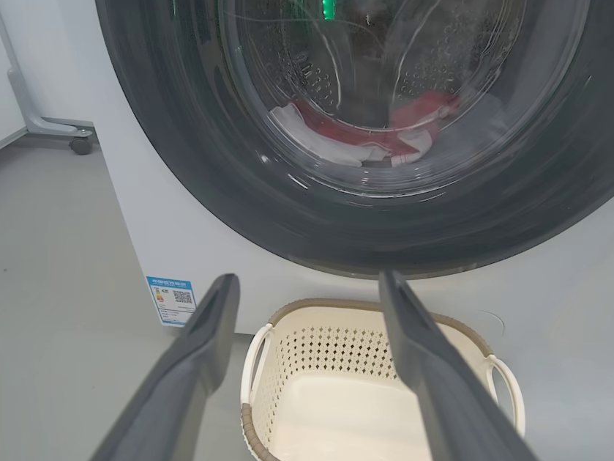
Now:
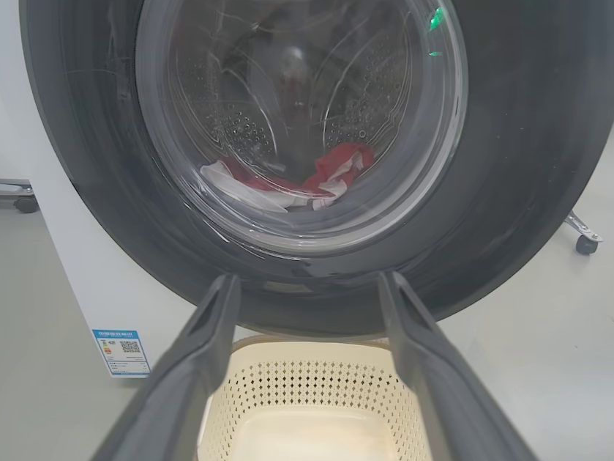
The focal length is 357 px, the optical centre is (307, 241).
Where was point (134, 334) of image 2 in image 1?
[187, 284]
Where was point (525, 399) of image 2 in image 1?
[590, 392]
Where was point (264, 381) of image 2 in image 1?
[315, 345]
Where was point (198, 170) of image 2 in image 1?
[269, 111]
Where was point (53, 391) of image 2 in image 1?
[106, 333]
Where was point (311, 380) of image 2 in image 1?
[365, 348]
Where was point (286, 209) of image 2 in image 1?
[361, 163]
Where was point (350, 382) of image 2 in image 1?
hidden
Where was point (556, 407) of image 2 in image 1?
out of view
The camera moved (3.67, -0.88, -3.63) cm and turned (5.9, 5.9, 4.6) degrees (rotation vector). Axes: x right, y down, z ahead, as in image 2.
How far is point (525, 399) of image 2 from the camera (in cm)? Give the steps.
Match in image 1: (590, 392)
Lens distortion: too large to triangulate
Depth ≈ 60.8 cm
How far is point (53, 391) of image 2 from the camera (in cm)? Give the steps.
Match in image 1: (106, 333)
Lens distortion: too large to triangulate
Depth ≈ 45.4 cm
